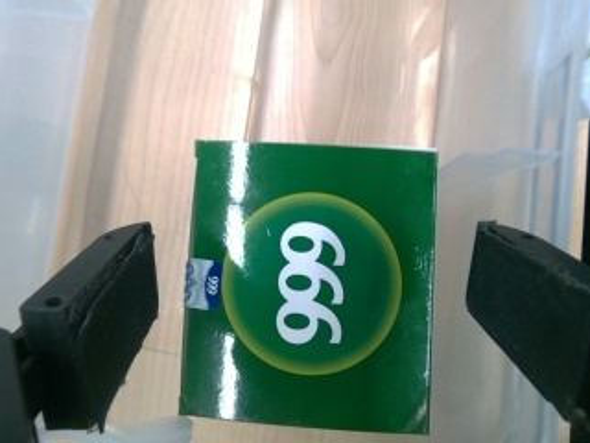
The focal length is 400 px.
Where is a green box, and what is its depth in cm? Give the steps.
Position in the image: (310, 305)
Opposite edges: (187, 282), (432, 291)
Span in pixels = sqrt((432 - 187)^2 + (291 - 282)^2) = 245 px
True span: about 7.6 cm
Distance = focal length * true span / span in pixels = 400 * 7.6 / 245 = 12.4 cm
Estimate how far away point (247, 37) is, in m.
0.219
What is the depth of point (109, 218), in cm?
21.8
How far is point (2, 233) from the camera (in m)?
0.219
